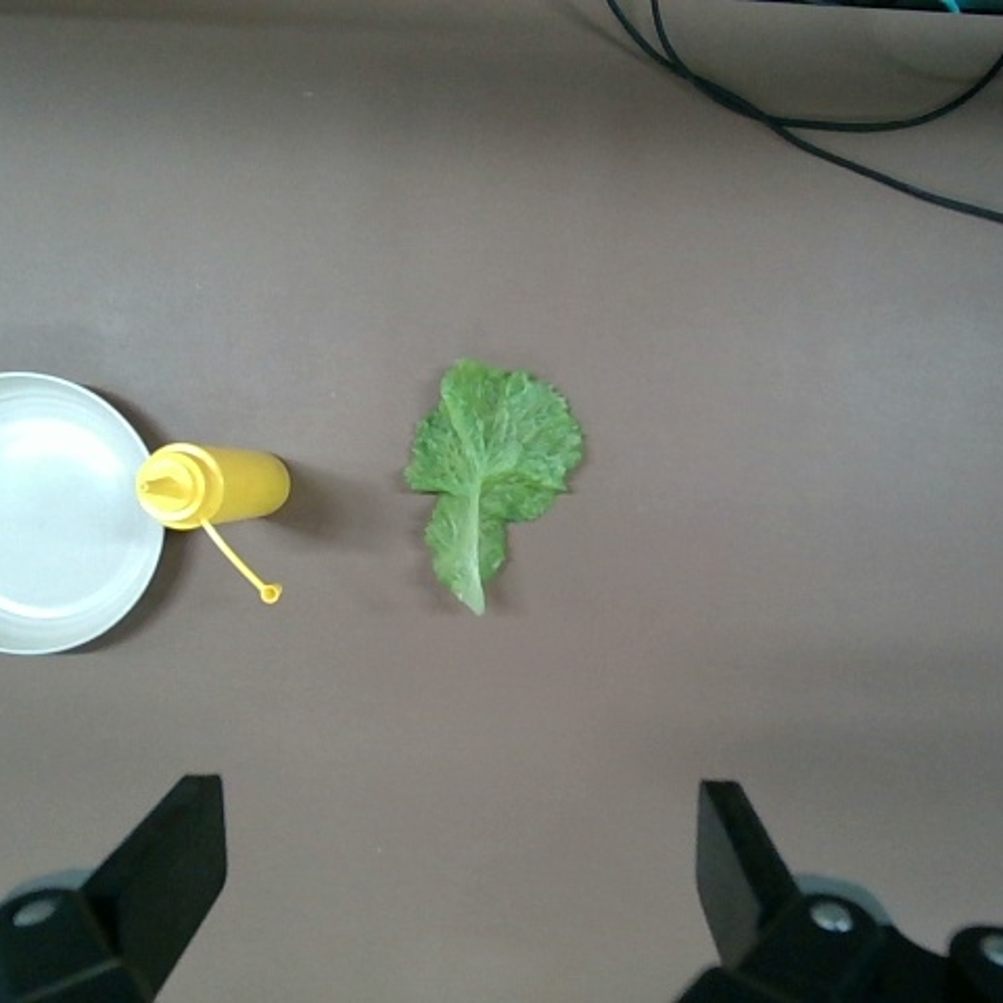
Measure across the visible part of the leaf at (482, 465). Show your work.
True span ≈ 13.9 cm
Edges: (429, 544), (540, 382)
Span in the image = sqrt((540 - 429)^2 + (544 - 382)^2) = 196 px
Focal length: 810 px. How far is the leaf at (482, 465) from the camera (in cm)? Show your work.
Depth = focal length * true span / span in the image = 810 * 13.9 / 196 = 57.4 cm
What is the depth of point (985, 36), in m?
0.569
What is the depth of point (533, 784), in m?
0.599
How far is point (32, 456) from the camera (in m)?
0.577
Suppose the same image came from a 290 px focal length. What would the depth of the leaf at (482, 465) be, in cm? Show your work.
Depth = focal length * true span / span in the image = 290 * 13.9 / 196 = 20.6 cm
